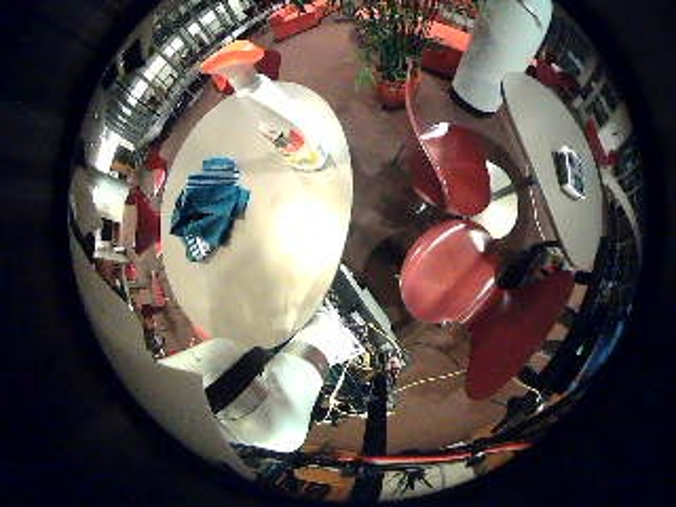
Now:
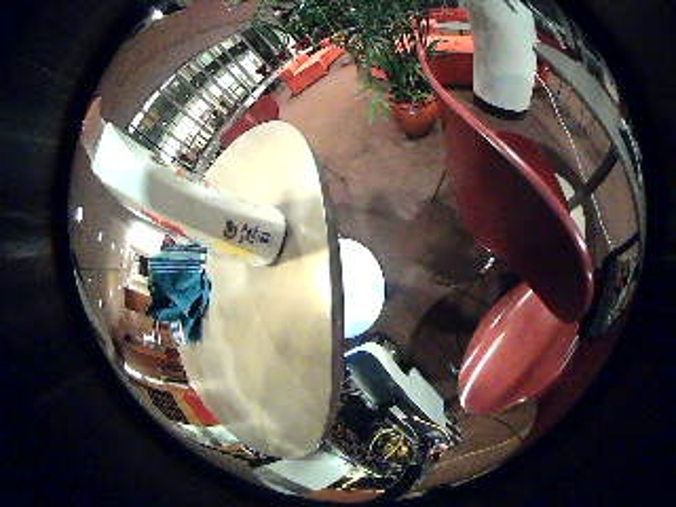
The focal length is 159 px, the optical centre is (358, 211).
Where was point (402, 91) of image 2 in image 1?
[389, 72]
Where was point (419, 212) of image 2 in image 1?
[380, 170]
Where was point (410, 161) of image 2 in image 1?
[381, 129]
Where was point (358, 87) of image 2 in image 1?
[347, 49]
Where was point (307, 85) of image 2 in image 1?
[293, 33]
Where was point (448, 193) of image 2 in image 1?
[406, 159]
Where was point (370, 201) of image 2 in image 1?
hidden
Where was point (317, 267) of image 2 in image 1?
[346, 169]
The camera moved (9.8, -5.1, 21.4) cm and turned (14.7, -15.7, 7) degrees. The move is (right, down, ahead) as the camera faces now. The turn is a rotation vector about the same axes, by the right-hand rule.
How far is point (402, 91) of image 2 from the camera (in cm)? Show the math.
Match in image 1: (389, 72)
Lens distortion: too large to triangulate
Depth ≈ 74.7 cm
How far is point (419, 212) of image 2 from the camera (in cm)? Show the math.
Match in image 1: (380, 170)
Lens distortion: small
With the camera's turn undone = (380, 170) rotated by (-14.7, 15.7, -7) degrees = (423, 205)
Shift in y = 205 - 212 = -7 px, too small to triangulate
Depth ≈ 89.3 cm
